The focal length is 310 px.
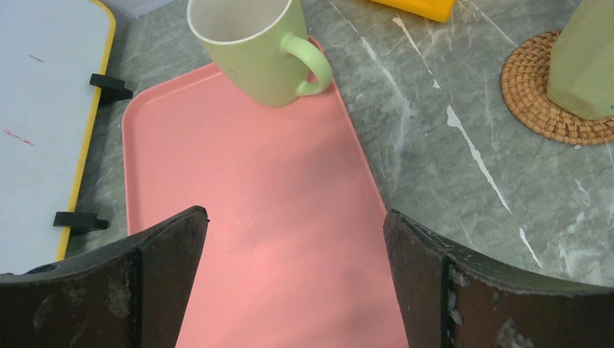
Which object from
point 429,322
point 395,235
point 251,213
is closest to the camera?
point 429,322

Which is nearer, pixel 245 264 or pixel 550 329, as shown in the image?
pixel 550 329

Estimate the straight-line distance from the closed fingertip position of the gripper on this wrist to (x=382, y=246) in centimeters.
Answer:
11.9

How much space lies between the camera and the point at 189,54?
357 millimetres

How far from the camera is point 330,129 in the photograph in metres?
0.283

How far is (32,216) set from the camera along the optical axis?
0.268m

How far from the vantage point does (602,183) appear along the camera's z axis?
0.741ft

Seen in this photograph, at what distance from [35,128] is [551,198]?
44.3 cm

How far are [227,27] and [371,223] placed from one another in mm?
199

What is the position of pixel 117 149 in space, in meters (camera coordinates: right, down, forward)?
(-0.202, -0.028, 0.333)

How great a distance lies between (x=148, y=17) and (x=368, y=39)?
28.3cm

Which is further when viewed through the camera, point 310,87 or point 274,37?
point 310,87

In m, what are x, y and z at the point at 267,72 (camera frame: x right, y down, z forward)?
(-0.030, -0.079, 0.240)

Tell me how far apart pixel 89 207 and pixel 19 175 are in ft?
0.207

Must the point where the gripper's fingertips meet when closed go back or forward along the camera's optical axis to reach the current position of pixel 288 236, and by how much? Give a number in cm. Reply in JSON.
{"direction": "forward", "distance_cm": 11.1}

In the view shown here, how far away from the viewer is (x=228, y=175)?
0.290 m

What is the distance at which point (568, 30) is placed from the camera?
20.5 cm

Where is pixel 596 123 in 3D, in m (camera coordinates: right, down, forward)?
(0.221, -0.040, 0.235)

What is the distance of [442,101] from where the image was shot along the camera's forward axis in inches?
10.75

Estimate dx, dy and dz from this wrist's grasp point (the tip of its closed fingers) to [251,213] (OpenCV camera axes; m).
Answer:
(-0.042, 0.015, 0.124)

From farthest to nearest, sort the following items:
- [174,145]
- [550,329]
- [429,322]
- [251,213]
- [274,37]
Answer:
1. [174,145]
2. [251,213]
3. [274,37]
4. [429,322]
5. [550,329]

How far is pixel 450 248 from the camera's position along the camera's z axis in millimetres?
94

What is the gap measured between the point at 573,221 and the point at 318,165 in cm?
19.4

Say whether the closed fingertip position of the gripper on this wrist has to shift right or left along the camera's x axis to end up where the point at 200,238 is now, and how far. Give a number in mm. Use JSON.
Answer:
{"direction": "left", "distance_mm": 42}

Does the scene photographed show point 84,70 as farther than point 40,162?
Yes

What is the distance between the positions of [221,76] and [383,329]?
280 mm

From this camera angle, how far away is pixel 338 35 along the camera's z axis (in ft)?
1.052
